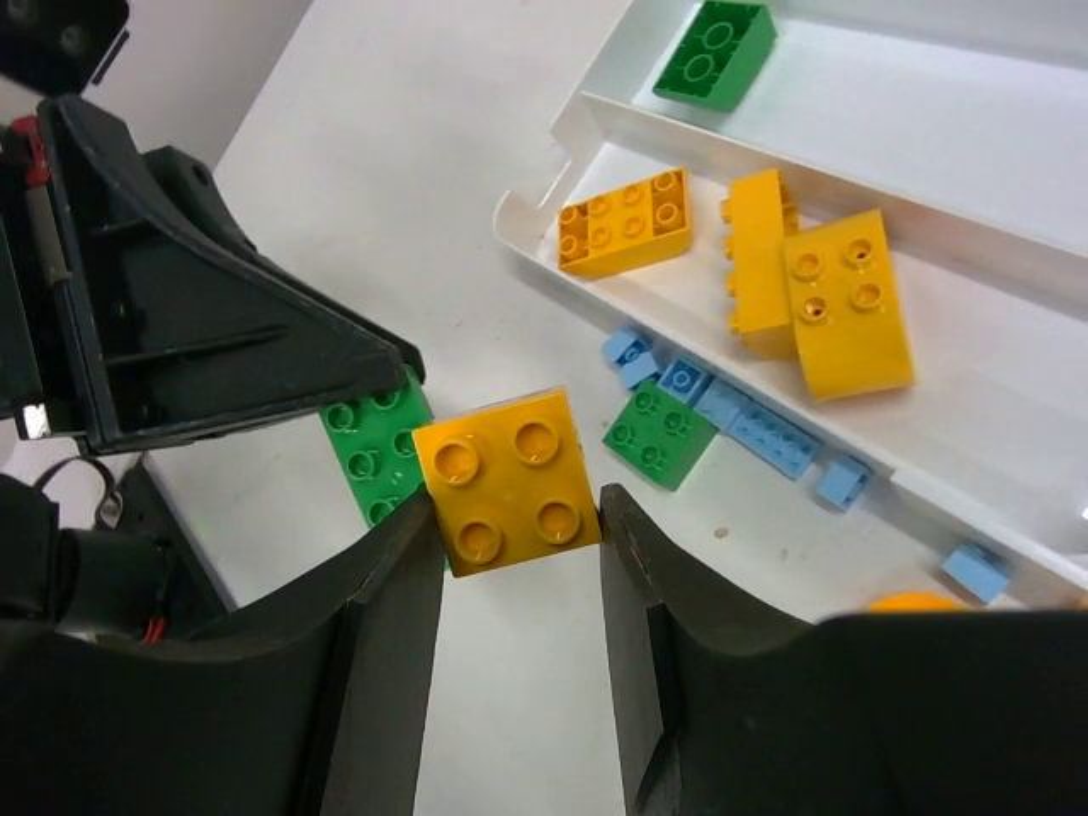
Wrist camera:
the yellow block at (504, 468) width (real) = 3.0 cm
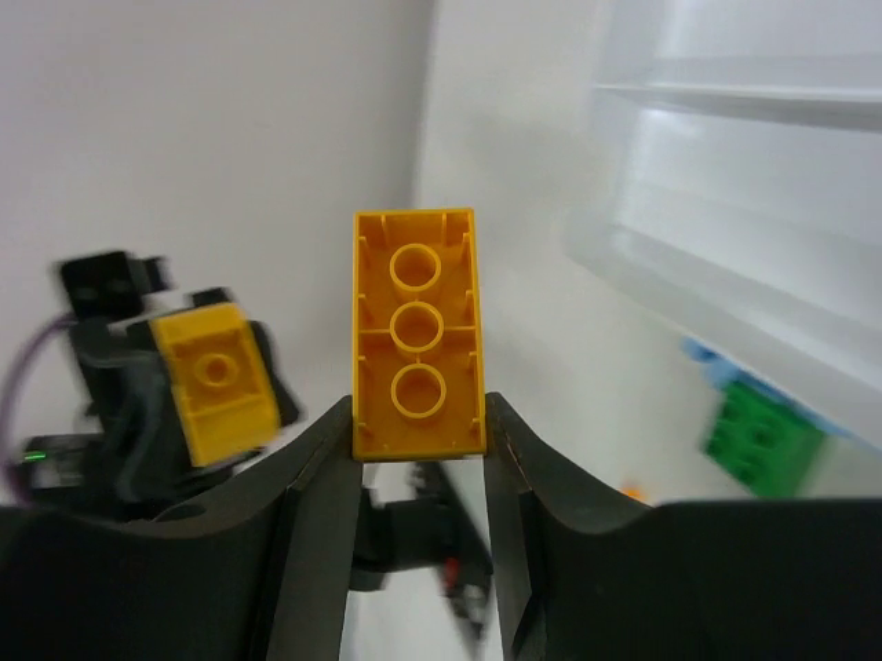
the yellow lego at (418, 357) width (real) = 3.0 cm
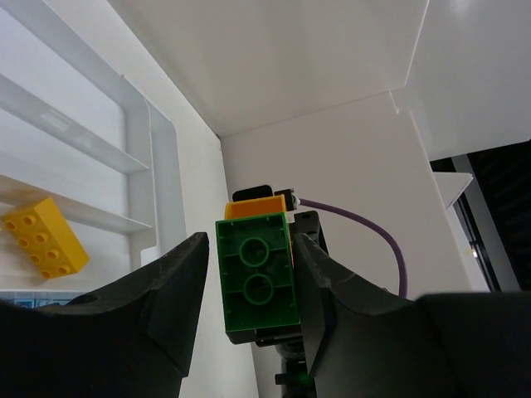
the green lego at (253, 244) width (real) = 3.2 cm
